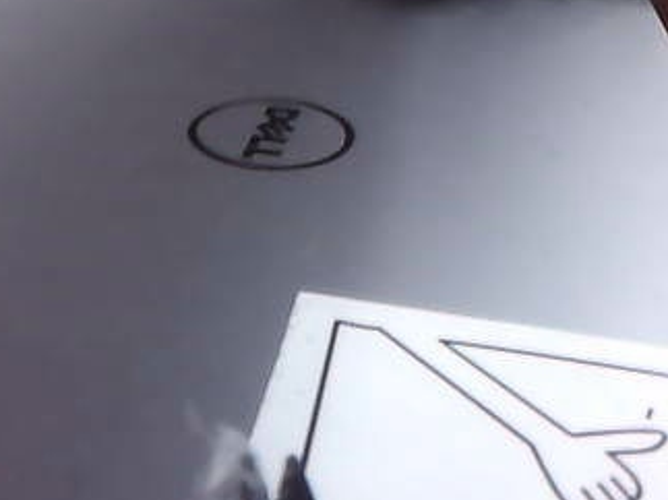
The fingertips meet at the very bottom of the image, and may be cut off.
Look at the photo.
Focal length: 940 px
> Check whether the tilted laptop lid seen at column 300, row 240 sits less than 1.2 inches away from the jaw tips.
no
